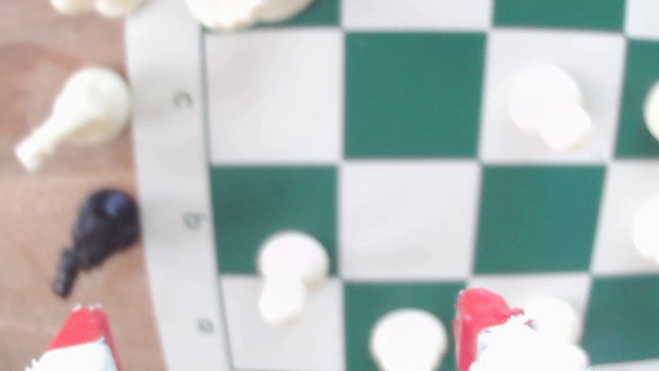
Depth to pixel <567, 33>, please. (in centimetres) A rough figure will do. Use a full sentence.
In camera coordinates, pixel <567, 33> has a depth of 17 cm.

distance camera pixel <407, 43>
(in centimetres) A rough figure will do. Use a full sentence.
Pixel <407, 43> appears at a camera distance of 17 cm.

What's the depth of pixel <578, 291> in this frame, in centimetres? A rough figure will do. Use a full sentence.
In camera coordinates, pixel <578, 291> has a depth of 20 cm.

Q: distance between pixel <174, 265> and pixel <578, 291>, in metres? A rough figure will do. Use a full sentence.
Measured in 3D, the distance from pixel <174, 265> to pixel <578, 291> is 0.12 m.

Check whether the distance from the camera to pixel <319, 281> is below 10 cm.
No

